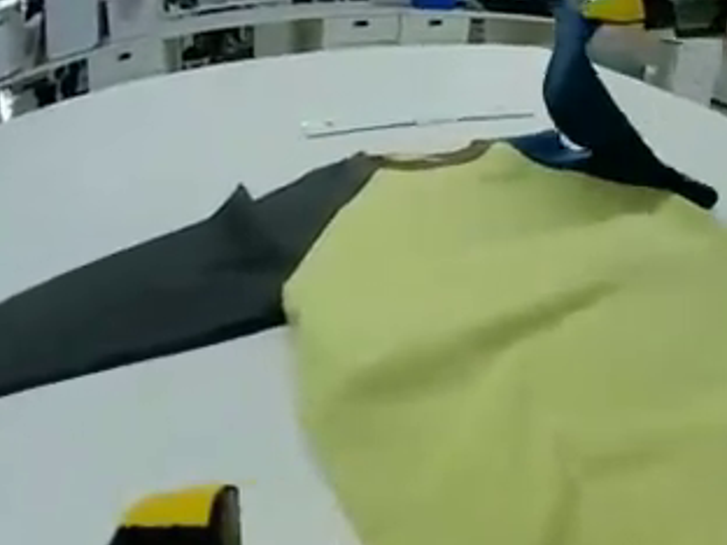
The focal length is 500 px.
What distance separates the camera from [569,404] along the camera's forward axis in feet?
0.658

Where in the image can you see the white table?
(33, 483)

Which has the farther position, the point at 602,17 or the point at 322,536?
the point at 602,17

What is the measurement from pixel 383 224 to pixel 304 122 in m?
0.290

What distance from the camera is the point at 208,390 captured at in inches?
9.08

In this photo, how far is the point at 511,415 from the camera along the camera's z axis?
19.8 centimetres

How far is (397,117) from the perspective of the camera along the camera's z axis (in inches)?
22.52

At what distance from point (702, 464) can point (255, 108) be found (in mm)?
643

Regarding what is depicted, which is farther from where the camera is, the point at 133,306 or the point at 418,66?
the point at 418,66

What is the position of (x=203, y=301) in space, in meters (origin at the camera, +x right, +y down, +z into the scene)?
(-0.099, 0.016, 0.287)

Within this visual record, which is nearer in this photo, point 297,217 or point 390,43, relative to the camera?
point 297,217

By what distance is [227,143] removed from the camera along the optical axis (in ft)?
1.726

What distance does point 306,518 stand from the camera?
6.71 inches

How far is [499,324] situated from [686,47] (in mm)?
4302

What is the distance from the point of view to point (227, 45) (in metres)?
4.375

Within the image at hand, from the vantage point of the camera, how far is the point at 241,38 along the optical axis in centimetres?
439.3

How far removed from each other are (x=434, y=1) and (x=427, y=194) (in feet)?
8.137

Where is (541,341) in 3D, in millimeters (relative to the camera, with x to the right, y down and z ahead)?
(90, 35, 236)

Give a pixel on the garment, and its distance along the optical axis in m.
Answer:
[569,366], 0.220 m
